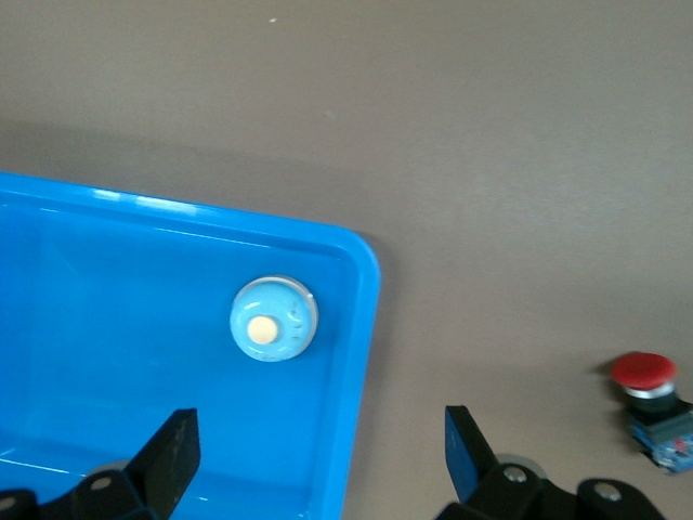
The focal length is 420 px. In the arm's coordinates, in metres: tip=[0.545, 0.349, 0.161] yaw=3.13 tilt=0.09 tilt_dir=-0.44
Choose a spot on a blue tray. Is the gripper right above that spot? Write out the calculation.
Blue tray: at (121, 284)
Spot straight below the gripper: (347, 332)
Gap right in the picture ≈ -0.180 m
Gap up in the picture ≈ 0.031 m
Picture right, in the arm's axes = (cos(yaw), sin(yaw)) = (cos(3.13), sin(3.13)) = (-1.000, 0.012)
Picture up, in the arm's axes = (-sin(yaw), cos(yaw)) = (-0.012, -1.000)
Move = gap right × picture right + gap up × picture up = -0.180 × (-1.000, 0.012) + 0.031 × (-0.012, -1.000) = (0.180, -0.033) m
Goal = tip + move = (0.545, 0.349) + (0.180, -0.033) = (0.725, 0.316) m
Distance to move = √(0.180² + (-0.033)²) = 0.183 m
Lined up (within 0.02 m)? 0.183 ≥ 0.02, so no
